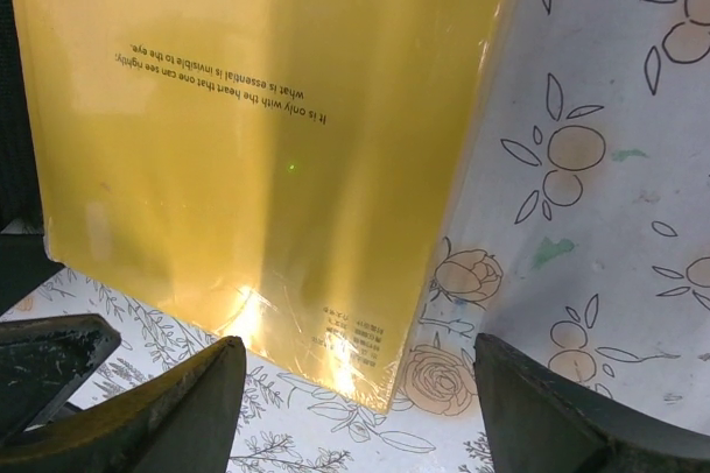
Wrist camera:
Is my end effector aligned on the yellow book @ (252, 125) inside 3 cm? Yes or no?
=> no
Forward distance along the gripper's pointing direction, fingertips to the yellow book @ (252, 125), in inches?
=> 1.5
